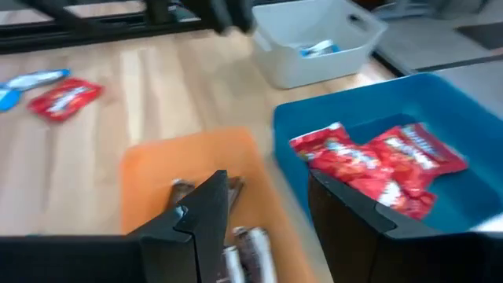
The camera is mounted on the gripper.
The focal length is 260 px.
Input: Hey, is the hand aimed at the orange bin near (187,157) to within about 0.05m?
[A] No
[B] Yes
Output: A
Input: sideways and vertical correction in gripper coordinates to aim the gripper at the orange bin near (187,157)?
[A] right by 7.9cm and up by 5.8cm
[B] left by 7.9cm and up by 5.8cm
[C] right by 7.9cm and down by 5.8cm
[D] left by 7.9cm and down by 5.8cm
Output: D
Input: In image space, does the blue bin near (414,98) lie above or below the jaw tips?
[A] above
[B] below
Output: A
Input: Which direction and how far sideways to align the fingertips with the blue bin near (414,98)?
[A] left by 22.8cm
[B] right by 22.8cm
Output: B
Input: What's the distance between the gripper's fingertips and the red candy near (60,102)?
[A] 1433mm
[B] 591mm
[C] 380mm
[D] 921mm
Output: C
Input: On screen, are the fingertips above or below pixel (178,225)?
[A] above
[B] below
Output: A
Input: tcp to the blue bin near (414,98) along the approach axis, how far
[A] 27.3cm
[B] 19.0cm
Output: A
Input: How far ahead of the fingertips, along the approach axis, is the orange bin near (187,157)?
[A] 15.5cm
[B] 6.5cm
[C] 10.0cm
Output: A
